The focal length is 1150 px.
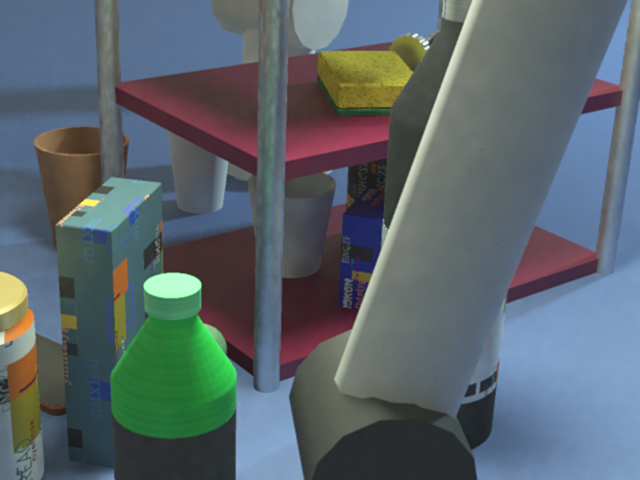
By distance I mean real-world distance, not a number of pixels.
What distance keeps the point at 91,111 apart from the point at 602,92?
0.74m

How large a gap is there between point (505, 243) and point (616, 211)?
61.8 cm

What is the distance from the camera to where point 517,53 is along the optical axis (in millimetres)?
445

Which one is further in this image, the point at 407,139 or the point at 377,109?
the point at 377,109

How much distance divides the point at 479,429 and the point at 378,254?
194mm

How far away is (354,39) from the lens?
192.8 centimetres

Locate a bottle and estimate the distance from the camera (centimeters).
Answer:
[173,393], 60.3 centimeters

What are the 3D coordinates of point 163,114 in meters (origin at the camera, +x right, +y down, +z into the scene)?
(-0.124, -0.100, 0.913)

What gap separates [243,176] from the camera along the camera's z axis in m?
1.28

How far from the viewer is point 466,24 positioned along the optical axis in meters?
0.47

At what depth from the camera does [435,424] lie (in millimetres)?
491

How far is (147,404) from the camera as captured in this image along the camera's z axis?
603mm

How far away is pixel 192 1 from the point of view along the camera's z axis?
85.14 inches

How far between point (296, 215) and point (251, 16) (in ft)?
1.07

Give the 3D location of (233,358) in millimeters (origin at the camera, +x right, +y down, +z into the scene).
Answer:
(-68, 93, 906)

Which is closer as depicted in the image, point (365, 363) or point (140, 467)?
point (365, 363)

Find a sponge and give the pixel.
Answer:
(361,81)

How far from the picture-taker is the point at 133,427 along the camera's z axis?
61.3cm

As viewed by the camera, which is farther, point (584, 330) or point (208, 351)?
point (584, 330)
